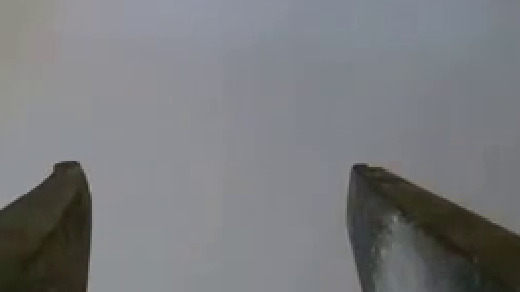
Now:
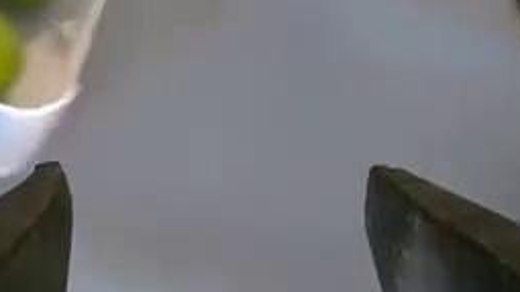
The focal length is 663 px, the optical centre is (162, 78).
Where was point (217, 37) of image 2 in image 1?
[27, 81]
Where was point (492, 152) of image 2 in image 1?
[448, 154]
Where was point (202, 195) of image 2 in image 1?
out of view
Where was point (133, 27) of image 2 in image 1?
out of view
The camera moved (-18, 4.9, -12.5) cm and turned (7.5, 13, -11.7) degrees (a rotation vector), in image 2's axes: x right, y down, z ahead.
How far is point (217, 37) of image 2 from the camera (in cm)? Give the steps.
Match in image 1: (27, 81)
Lens distortion: small
Corrected for the turn = (27, 81) rotated by (-7.5, -13, 11.7) degrees = (-148, 126)
Disparity in x = -148 - 217 = -365 px
Pixels from centre = -148 - 162 = -310 px
Depth = (focal length * move right - pixels from centre * move ahead) / disparity = (663 * (-18) - (-310) * (-12.5)) / (-365) = (-11934 - 3875) / (-365) = -15809 / (-365) = 43.3 cm
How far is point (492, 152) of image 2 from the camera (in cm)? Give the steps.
Match in image 1: (448, 154)
Lens distortion: small
Corrected for the turn = (448, 154) rotated by (-7.5, -13, 11.7) degrees = (260, 276)
Disparity in x = 260 - 492 = -232 px
Pixels from centre = 260 - 162 = 98 px
Depth = (focal length * move right - pixels from centre * move ahead) / disparity = (663 * (-18) - 98 * (-12.5)) / (-232) = (-11934 - (-1225)) / (-232) = -10709 / (-232) = 46.2 cm
